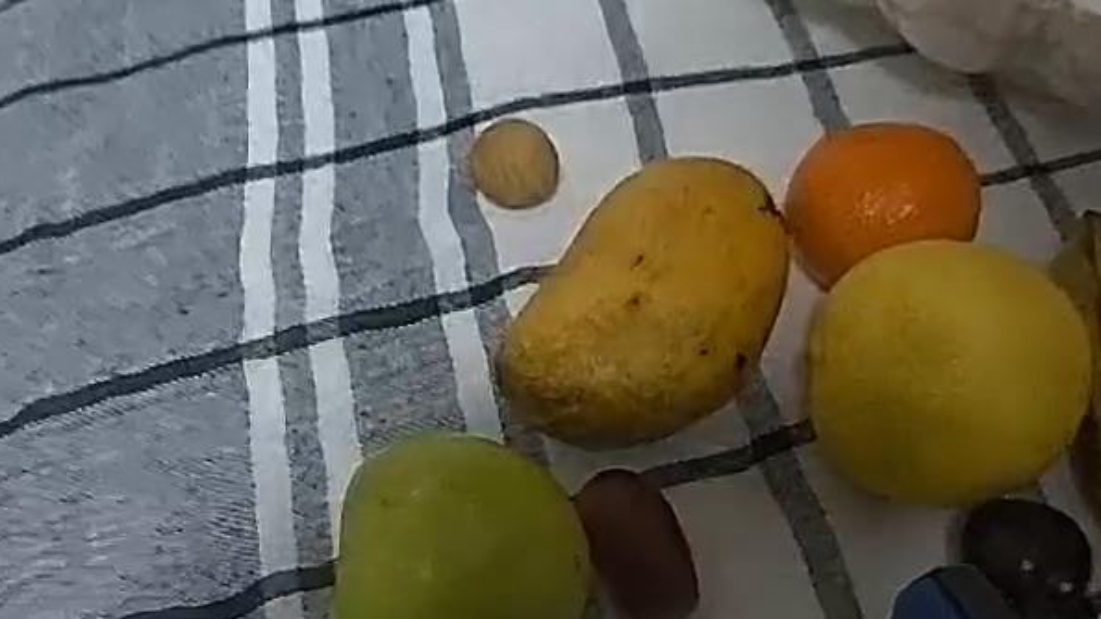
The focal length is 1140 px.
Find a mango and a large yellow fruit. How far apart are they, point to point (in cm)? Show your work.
Mango: pixel (645, 319), depth ≈ 22.8 cm
Large yellow fruit: pixel (948, 371), depth ≈ 19.6 cm
Difference in the image plane ≈ 5.3 cm
Depth difference = 22.8 - 19.6 = 3.2 cm
Distance = sqrt(difference in the image plane^2 + depth difference^2) = sqrt(5.3^2 + 3.2^2) = 6.2 cm
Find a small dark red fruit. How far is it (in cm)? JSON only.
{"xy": [638, 547], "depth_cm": 21.3}
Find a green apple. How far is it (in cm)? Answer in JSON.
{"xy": [462, 566], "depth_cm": 18.2}
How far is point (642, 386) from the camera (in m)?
0.225
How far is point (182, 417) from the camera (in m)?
0.256
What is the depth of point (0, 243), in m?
0.296
